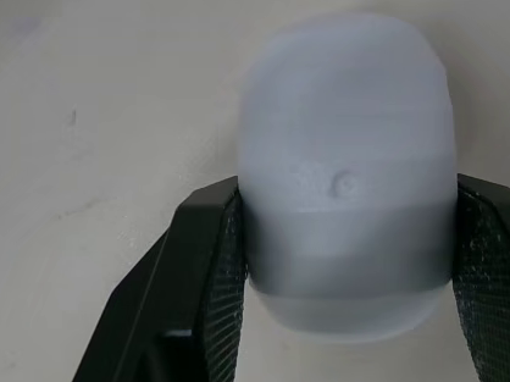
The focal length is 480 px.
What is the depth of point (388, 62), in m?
0.085
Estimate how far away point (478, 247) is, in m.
0.077
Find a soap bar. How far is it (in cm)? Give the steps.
Position in the image: (347, 153)
Edges: (240, 183), (455, 172)
Size in pixels = √((455 − 240)² + (183 − 172)²) = 215 px
Physical size ≈ 3.8 cm
Distance from the camera = focal length × physical size / size in pixels = 480 × 3.8 / 215 = 8.5 cm
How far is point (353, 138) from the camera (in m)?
0.080
